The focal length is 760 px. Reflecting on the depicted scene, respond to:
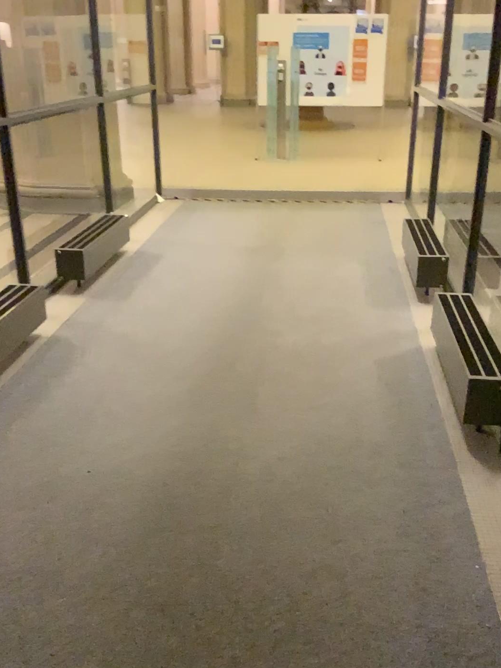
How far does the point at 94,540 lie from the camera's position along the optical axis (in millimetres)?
2556

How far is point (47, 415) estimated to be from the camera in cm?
347

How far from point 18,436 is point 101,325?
137 centimetres

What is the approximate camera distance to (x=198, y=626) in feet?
7.06

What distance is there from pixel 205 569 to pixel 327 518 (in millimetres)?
500

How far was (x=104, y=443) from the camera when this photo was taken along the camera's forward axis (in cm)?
321

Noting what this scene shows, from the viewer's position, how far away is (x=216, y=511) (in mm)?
2714

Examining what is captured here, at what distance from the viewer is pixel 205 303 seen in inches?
192

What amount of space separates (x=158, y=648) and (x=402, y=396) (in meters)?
1.90

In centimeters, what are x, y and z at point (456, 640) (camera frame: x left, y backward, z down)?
(-58, -209, 86)

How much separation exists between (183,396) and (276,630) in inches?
64.5

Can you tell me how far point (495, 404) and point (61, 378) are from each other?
2093 millimetres

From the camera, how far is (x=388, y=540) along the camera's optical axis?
8.34 ft

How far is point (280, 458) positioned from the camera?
10.1ft

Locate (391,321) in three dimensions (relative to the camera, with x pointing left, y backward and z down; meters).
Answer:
(-0.84, -4.53, -0.07)

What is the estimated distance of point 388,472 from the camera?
2961 millimetres

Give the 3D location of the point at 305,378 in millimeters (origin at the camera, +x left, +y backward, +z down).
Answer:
(-276, -3800, 225)
